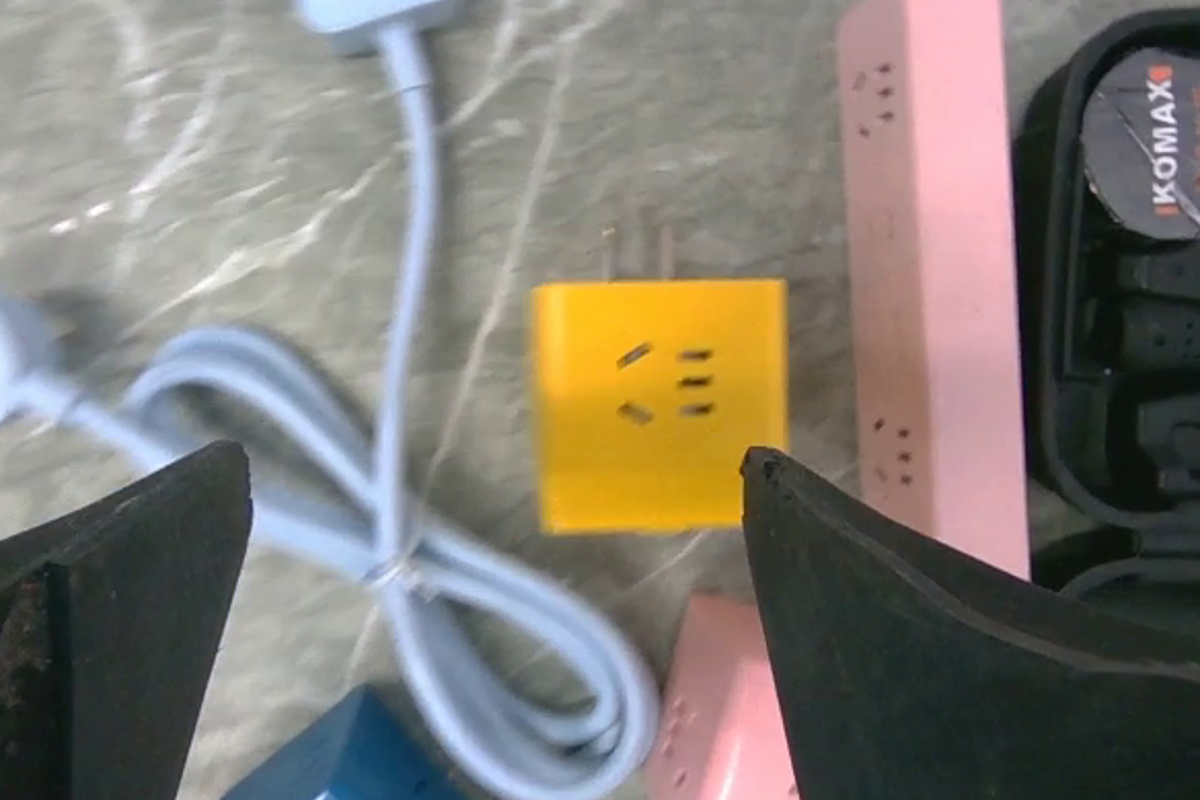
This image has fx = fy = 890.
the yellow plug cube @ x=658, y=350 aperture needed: 6 centimetres
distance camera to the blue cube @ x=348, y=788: 21 centimetres
